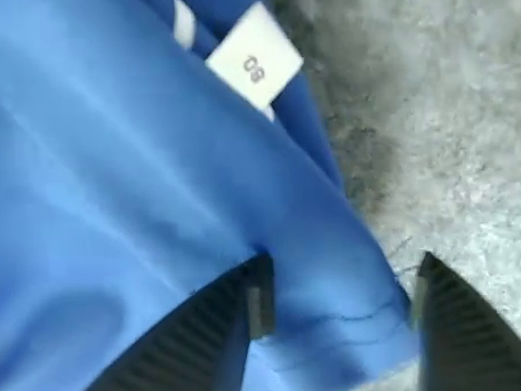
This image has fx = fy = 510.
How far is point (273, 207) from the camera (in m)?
0.122
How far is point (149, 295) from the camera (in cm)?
14.3
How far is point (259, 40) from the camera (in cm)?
10.8
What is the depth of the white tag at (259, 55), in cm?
10.7
